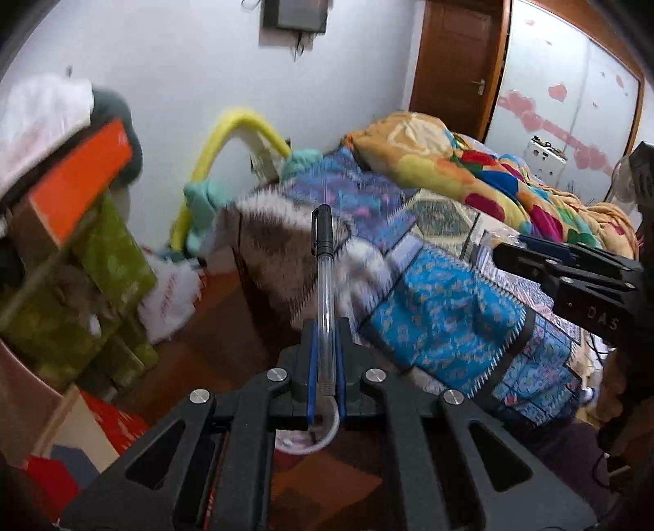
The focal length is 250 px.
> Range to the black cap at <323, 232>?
The black cap at <323, 232> sits about 0.164 m away.
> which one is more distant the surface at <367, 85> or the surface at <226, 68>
The surface at <367, 85> is the more distant one.
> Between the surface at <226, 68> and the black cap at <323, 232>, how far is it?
My estimate is 1.078 m.
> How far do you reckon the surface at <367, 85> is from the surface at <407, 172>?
approx 1.599 m
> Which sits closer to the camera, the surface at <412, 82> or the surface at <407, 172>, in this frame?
Going with the surface at <407, 172>.
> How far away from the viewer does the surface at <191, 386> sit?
0.641 m, roughly.
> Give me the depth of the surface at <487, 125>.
Around 1.655 m.
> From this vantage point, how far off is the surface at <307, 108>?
Maybe 1.317 m.
